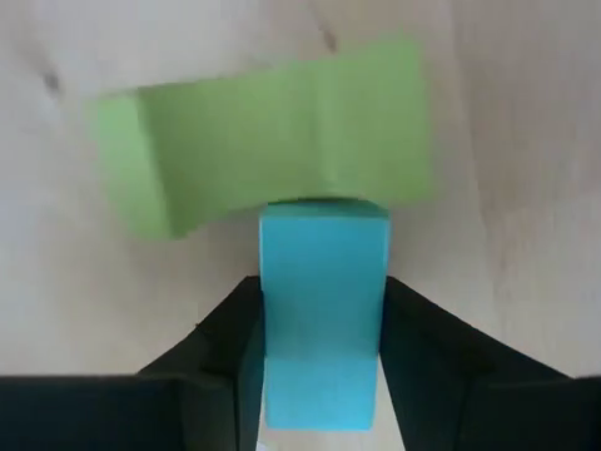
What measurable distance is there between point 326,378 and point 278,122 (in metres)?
0.063

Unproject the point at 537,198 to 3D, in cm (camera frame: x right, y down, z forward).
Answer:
(6.6, -0.7, 11.5)

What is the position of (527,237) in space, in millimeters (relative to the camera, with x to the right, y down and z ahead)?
(65, 3, 118)

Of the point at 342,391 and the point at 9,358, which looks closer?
the point at 342,391

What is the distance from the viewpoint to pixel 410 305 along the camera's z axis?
8.7 cm

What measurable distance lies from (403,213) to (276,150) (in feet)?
0.144

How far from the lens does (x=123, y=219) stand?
114mm

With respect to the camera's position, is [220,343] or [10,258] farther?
[10,258]

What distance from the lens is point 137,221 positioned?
0.089 metres

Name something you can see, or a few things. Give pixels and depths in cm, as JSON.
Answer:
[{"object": "teal block", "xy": [322, 268], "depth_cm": 9.3}, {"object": "lime-green block", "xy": [267, 144], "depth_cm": 9.1}]

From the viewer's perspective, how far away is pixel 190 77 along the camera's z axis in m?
0.103

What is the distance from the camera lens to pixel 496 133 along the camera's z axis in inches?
4.30

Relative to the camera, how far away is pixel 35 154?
10.8 centimetres

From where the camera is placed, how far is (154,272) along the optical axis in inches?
4.68

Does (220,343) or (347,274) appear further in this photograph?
(347,274)

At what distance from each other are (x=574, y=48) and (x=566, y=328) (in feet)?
0.264

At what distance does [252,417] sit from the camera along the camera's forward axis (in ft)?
0.283

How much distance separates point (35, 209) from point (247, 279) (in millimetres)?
66
